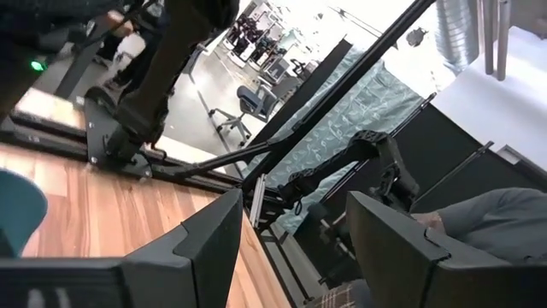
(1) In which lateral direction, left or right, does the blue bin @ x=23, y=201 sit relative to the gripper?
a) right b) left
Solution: b) left
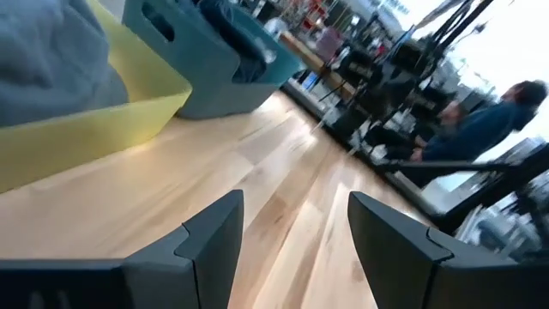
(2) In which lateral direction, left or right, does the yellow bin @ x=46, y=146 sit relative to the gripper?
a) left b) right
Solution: a) left
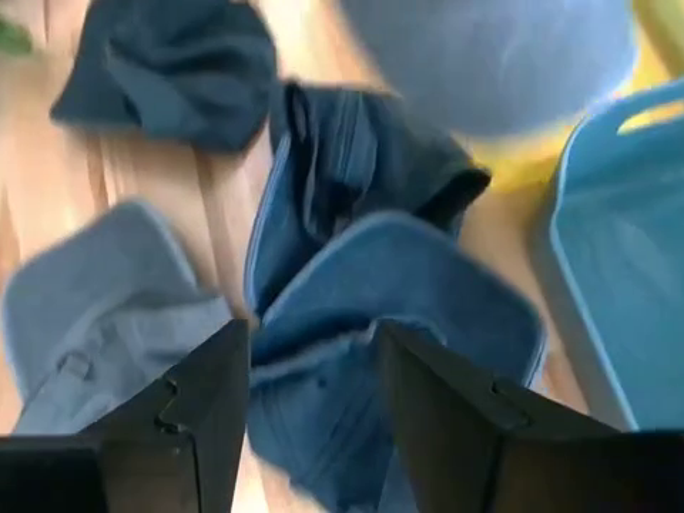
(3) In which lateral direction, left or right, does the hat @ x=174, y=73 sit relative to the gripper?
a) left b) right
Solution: a) left
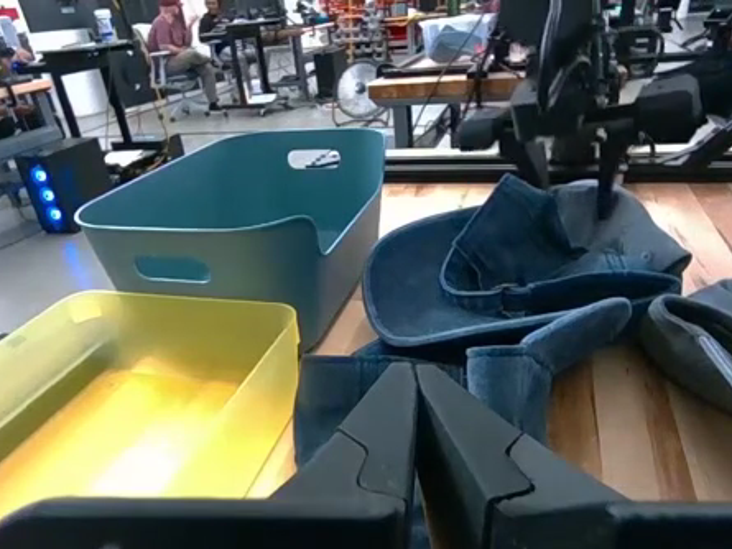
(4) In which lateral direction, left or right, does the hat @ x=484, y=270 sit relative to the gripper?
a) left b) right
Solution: b) right
